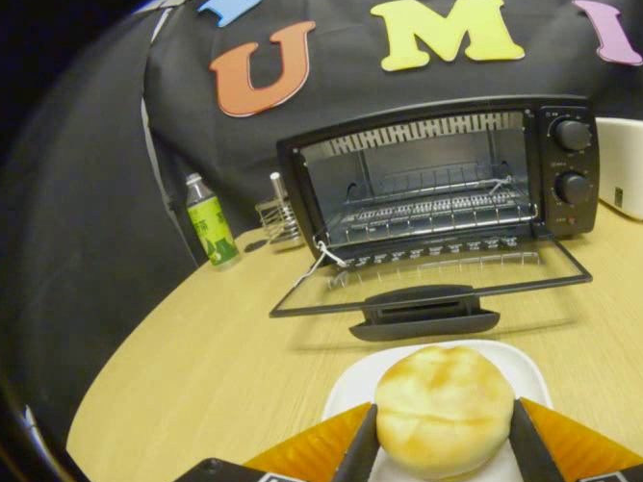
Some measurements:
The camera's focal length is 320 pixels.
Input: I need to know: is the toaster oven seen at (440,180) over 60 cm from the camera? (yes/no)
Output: no
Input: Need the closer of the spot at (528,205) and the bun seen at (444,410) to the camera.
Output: the bun seen at (444,410)
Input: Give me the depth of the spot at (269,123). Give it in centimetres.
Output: 73.3 cm
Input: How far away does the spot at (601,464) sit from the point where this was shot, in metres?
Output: 0.042 m
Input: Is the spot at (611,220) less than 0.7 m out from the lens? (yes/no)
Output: yes
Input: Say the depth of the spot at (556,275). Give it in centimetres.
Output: 22.5 cm
